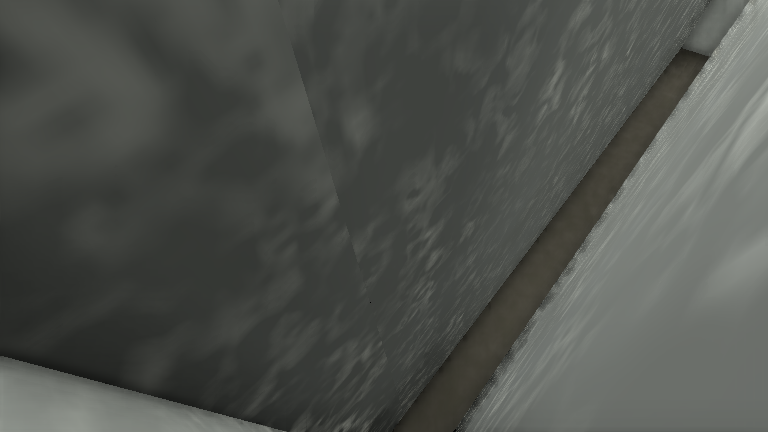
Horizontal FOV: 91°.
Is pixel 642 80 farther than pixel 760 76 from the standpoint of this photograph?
Yes

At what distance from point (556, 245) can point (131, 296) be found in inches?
50.92

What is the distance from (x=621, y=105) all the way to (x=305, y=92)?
1.175 meters

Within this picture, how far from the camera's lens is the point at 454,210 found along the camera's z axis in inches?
14.31

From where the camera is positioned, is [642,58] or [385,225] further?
[642,58]

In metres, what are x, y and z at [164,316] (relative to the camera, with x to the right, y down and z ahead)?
(-0.084, 0.039, 0.145)

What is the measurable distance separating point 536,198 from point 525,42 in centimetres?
51.8

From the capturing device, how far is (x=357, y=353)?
36.9 cm

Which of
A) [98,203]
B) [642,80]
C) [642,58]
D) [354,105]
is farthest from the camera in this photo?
[642,80]

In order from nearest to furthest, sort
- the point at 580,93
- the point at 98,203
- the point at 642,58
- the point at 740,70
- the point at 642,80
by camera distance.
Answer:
the point at 98,203, the point at 740,70, the point at 580,93, the point at 642,58, the point at 642,80

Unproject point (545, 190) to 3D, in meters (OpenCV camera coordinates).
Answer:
(0.335, -0.053, 0.784)

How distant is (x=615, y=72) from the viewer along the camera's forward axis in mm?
665

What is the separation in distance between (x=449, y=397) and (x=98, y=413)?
102.9cm

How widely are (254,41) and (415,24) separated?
82 mm

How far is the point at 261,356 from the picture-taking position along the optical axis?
22.2 cm

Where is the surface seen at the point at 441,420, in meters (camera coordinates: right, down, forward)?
(0.151, 0.536, 0.990)

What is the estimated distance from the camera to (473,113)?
27.2 cm

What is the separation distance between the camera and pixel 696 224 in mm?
78

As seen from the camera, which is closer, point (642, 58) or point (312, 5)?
point (312, 5)

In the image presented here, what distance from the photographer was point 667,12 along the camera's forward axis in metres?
0.766

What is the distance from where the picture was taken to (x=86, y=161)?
0.096 metres

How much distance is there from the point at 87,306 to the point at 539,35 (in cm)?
32.0

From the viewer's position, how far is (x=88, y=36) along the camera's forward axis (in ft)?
0.272
